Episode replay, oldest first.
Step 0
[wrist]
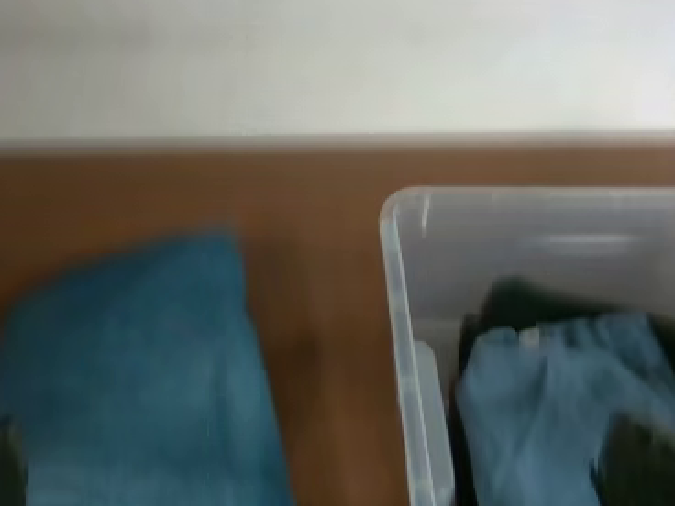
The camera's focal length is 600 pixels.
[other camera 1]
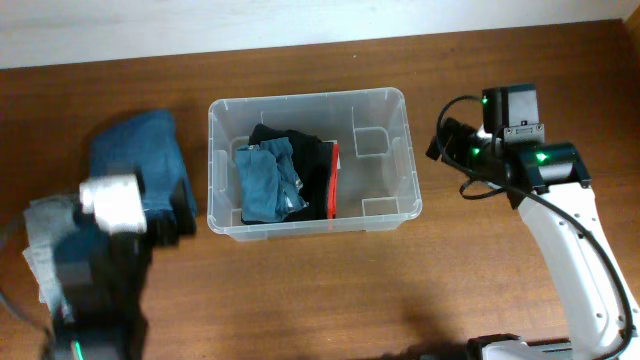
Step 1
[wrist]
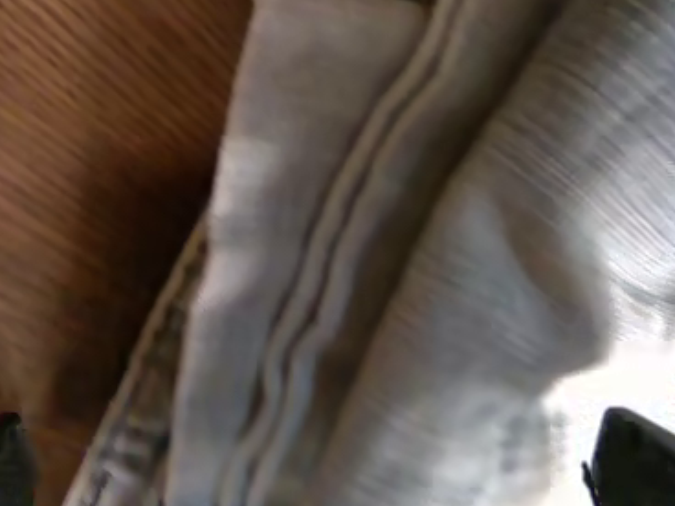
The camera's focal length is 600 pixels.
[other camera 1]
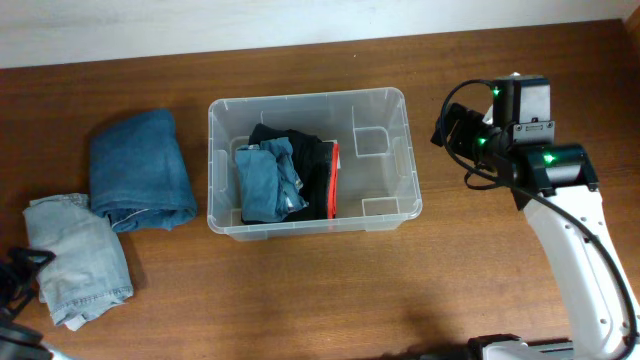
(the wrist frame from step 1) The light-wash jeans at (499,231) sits 3.3 inches from the camera.
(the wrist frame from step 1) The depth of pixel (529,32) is 3.5 inches.
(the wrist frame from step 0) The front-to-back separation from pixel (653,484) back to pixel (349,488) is 12.2 inches.
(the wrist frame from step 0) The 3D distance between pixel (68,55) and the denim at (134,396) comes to 14.4 inches.
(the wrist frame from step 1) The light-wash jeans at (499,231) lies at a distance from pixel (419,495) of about 1.6 inches.
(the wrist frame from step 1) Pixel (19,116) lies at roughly 3.4 inches from the camera.
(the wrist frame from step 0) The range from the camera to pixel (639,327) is 14.0 inches.
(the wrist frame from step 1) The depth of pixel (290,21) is 3.4 inches.
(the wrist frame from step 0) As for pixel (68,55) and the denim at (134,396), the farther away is pixel (68,55).
